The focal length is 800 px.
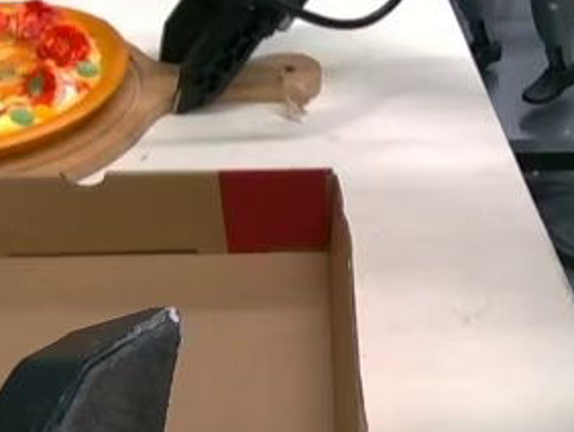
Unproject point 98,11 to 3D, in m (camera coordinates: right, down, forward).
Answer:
(-0.136, -0.150, 0.620)

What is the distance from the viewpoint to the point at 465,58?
0.534 meters

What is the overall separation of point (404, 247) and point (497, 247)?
0.045 m

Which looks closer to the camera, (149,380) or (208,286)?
(149,380)

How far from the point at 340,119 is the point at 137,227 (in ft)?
0.515

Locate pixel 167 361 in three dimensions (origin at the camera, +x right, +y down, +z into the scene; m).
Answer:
(-0.014, 0.018, 0.098)

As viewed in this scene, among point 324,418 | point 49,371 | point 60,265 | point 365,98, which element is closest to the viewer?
point 49,371

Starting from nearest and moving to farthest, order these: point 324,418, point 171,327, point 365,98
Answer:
point 171,327, point 324,418, point 365,98

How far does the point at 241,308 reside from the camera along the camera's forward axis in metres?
0.351

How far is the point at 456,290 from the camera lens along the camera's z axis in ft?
1.167

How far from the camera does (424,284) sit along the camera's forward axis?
0.359 m

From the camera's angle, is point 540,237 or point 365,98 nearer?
point 540,237

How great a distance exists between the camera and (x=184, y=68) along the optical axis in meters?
0.484

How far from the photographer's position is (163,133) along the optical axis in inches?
18.80

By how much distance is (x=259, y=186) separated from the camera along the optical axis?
14.20 inches

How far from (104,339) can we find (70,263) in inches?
12.01

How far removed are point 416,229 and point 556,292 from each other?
0.250 feet

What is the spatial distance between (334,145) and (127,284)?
0.491 feet

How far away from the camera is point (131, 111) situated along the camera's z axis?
0.485 m

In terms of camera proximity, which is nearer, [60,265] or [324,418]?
[324,418]

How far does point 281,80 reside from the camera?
1.648 ft

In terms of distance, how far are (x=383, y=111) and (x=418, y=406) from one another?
0.225 m

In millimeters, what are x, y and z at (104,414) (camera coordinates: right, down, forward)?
(-17, 19, 77)
